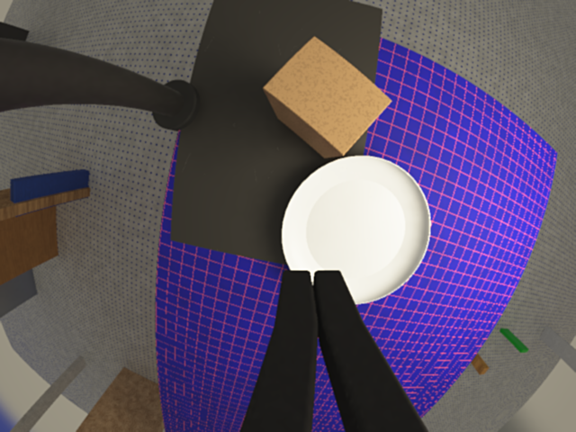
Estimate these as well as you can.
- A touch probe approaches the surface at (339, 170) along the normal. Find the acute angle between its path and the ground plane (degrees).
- 63 deg.
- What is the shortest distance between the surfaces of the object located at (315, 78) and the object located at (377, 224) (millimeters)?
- 9 millimetres.
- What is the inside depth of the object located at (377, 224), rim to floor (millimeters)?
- 27 millimetres.
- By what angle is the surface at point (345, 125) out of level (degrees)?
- 0 deg.
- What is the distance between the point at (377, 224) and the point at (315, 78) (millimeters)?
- 274 millimetres.
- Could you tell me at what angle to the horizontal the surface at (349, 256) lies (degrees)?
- 0 deg.
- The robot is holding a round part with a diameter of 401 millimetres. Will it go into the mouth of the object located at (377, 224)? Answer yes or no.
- No.
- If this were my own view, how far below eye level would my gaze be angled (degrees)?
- 77 deg.
